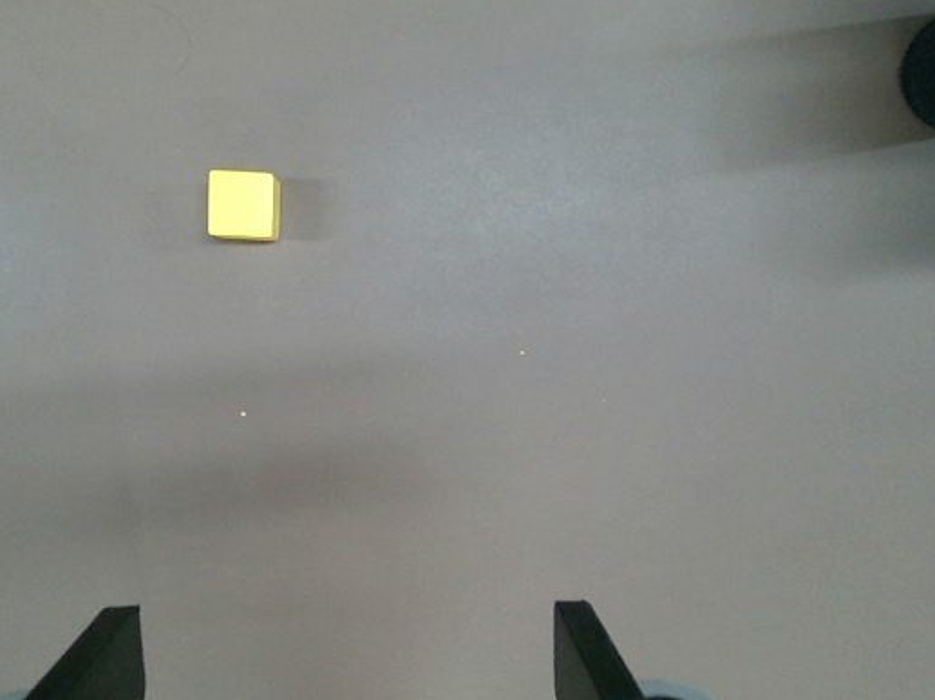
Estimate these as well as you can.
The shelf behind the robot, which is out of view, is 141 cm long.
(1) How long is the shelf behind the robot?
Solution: 141 cm
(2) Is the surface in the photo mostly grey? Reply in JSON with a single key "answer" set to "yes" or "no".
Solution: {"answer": "yes"}
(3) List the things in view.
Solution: yellow cube, dark rounded object, two dark gripper fingers, grey surface, tiny pale specks
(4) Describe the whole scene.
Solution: A yellow cube sits on a plain grey surface, towards the upper left, with soft shadows around it. Two dark gripper fingers reach in from the bottom edge, and part of a dark rounded object shows at the upper right. A couple of tiny pale specks are scattered on the surface.
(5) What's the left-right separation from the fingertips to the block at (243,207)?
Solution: left: 10.3 centimetres
